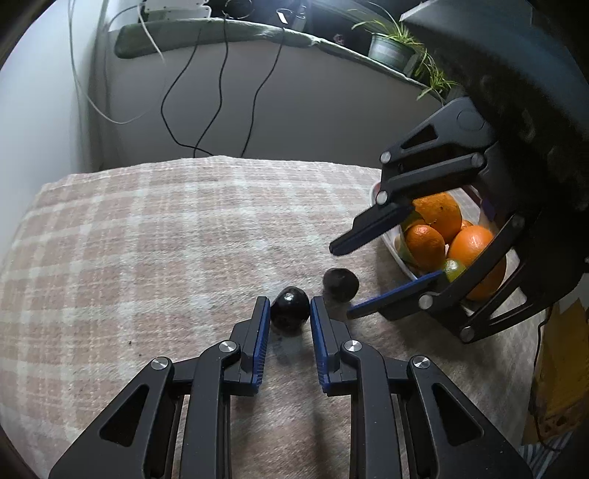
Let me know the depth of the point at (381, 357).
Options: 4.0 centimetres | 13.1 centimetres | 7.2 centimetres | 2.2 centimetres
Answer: 7.2 centimetres
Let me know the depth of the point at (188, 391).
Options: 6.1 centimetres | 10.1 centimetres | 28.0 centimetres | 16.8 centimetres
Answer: 6.1 centimetres
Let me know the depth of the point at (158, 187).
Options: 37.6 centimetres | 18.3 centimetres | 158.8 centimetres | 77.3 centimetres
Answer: 18.3 centimetres
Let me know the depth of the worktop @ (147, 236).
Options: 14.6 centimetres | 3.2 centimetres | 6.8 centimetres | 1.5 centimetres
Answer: 14.6 centimetres
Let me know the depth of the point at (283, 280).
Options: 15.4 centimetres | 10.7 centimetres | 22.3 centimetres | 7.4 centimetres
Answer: 15.4 centimetres
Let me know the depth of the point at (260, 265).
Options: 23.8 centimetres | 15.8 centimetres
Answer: 15.8 centimetres
